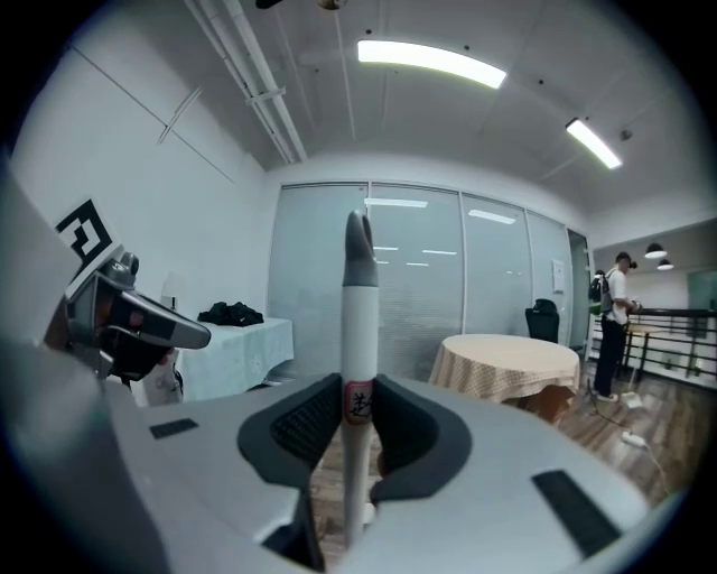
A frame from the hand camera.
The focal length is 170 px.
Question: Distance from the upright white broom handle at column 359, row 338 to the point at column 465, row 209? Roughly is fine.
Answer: 7 feet.

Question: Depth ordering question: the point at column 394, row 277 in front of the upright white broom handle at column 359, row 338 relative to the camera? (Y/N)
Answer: N.

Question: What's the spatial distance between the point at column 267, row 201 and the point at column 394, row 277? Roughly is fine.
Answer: 6 feet.

